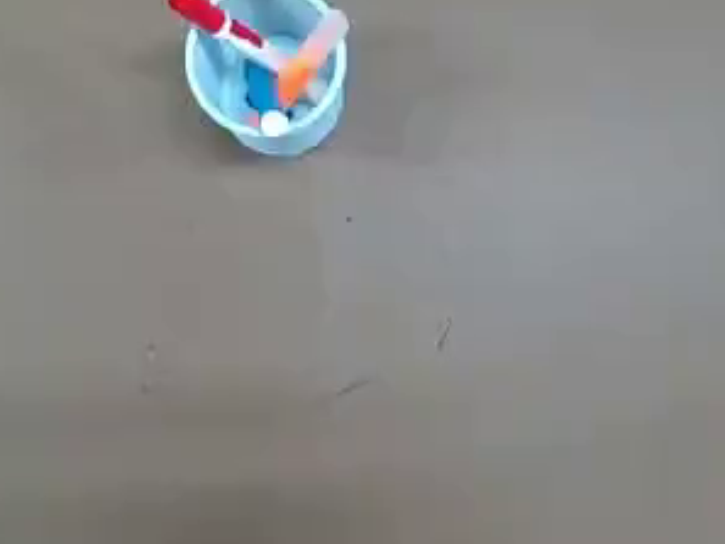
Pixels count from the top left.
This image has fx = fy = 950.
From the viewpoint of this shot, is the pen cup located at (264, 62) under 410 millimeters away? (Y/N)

N.

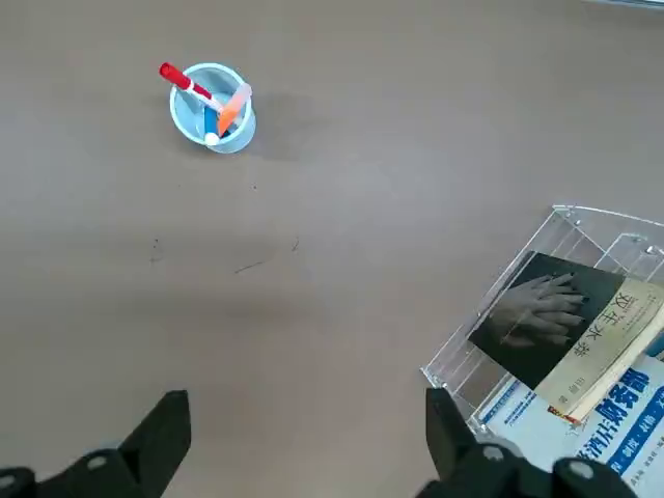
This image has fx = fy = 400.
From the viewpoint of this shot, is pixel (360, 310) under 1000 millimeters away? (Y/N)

Y.

